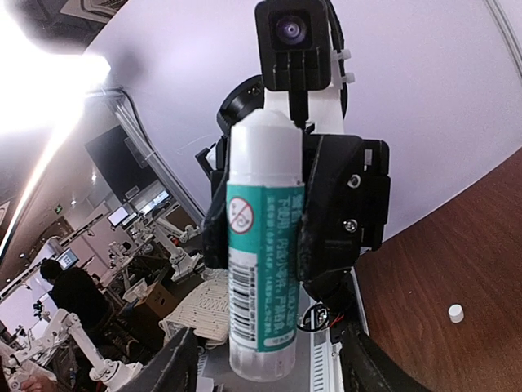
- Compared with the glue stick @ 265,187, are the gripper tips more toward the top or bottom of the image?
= bottom
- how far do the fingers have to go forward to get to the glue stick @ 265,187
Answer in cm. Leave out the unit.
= 0.5
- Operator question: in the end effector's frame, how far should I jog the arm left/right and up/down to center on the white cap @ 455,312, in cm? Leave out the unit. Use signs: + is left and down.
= [-30.3, 22.3]
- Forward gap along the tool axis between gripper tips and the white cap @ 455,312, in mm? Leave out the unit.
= 177
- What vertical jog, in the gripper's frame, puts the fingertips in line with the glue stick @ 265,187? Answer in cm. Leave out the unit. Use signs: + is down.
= -5.9
